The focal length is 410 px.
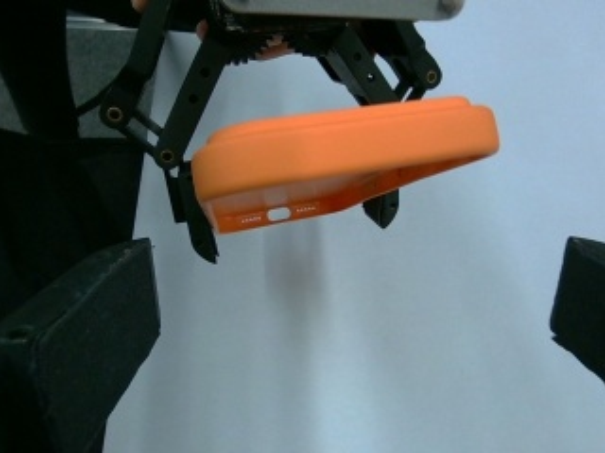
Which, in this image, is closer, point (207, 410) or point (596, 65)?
point (207, 410)

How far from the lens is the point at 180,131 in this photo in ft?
0.506

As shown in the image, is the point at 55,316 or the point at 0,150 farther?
the point at 0,150

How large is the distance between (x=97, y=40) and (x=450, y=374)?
4.120ft

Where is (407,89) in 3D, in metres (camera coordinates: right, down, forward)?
(0.046, -0.060, 0.178)

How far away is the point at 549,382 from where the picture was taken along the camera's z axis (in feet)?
0.797

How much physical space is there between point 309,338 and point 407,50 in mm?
162

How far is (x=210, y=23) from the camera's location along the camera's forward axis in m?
0.142

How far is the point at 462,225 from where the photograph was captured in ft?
0.952

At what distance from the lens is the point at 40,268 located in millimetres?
278

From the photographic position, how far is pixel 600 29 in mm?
431

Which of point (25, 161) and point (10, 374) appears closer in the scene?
point (10, 374)

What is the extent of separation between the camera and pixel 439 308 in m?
0.258

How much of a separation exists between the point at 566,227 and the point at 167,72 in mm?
332

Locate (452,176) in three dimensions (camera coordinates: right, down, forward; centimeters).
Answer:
(11.5, -3.8, 31.0)

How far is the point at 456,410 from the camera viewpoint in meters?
0.229

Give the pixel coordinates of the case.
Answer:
(343, 161)
